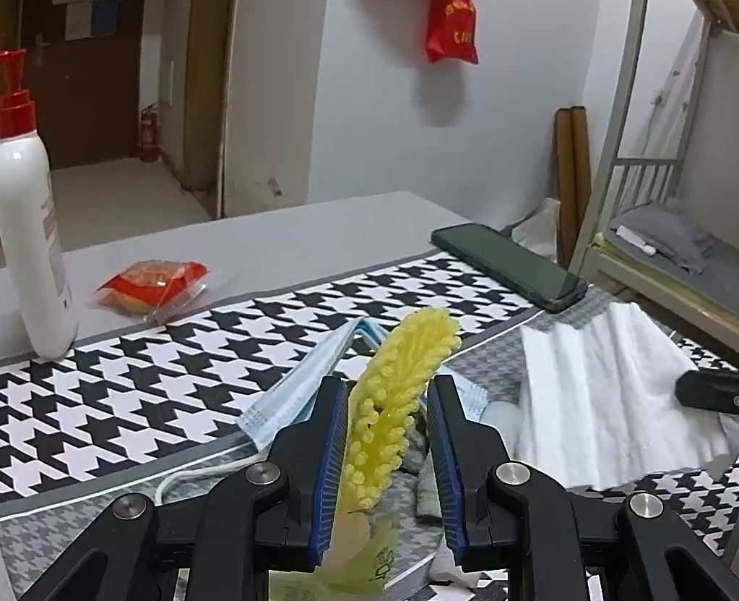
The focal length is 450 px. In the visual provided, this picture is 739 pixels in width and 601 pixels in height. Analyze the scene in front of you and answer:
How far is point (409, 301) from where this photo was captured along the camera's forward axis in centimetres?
37.0

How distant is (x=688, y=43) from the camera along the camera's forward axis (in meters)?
1.461

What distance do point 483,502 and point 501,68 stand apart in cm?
188.6

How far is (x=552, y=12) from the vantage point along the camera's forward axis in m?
1.599

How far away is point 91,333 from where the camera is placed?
0.281 meters

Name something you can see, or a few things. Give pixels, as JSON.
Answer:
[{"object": "yellow foam net", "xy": [396, 407]}]

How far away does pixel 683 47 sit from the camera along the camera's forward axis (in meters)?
1.493

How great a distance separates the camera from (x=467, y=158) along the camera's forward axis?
1.734 metres

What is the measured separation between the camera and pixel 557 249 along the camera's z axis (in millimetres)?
2123

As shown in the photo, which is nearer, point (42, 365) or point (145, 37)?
point (42, 365)

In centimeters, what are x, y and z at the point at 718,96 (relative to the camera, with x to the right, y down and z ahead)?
(163.4, -92.9, 144.0)

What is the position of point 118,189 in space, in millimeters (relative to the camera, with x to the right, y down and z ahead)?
(-1706, -722, 2595)

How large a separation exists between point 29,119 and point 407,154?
1.451 m

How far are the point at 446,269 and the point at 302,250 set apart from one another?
0.142 metres

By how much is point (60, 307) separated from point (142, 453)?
120 millimetres

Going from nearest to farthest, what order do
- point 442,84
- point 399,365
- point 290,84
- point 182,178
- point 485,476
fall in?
point 485,476 < point 399,365 < point 290,84 < point 442,84 < point 182,178

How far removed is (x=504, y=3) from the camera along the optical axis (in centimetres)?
142.8

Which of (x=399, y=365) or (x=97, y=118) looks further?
(x=97, y=118)
